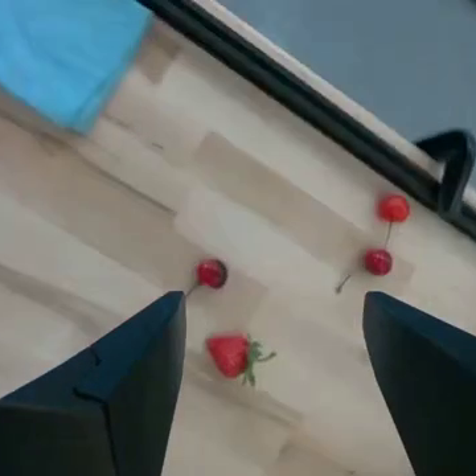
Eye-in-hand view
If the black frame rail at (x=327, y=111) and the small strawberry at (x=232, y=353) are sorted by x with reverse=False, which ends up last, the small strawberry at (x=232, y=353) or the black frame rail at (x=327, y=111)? the black frame rail
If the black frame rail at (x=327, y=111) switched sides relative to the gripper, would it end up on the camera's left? yes
